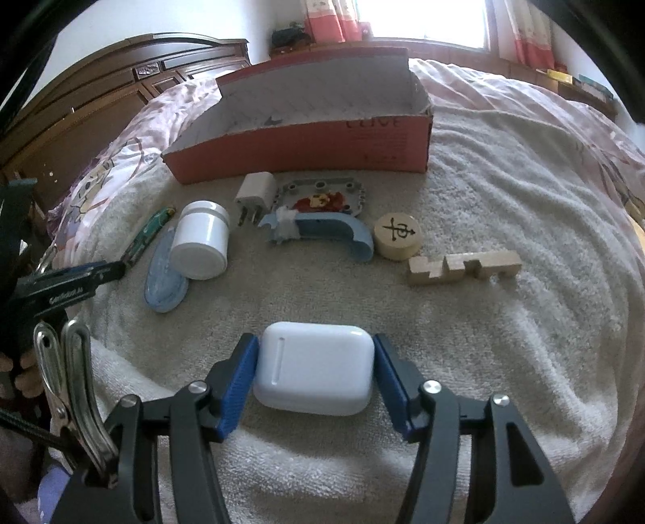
How much greater is the camera distance to the open red box @ (298, 148) than to the white jar @ (200, 245)?
A. 2.2 cm
B. 4.7 cm
C. 3.2 cm
D. 1.5 cm
-> B
How much greater is the camera distance to the plug adapter @ (254, 194) than to the white earbud case @ (313, 367)?
A. 6.7 cm
B. 12.3 cm
-> A
How much greater is the camera distance to the cream towel @ (503, 322) than to the surface at (268, 478)?
A. 5.0 cm
B. 3.0 cm
C. 1.8 cm
-> B
How much greater is the camera distance to the surface at (472, 134) than to the surface at (336, 459)?
A. 22.8 cm
B. 16.1 cm
C. 11.4 cm
-> C
How much greater is the camera distance to the surface at (419, 203) than to the surface at (464, 406)?
A. 9.7 cm
B. 6.4 cm
-> A
Find the distance between the notched wooden block @ (463, 267) and the camera.
A. 6.3 cm
B. 11.8 cm
-> B
does the camera sit more than 7 cm from the surface at (491, 326)
A. No
B. Yes
-> B
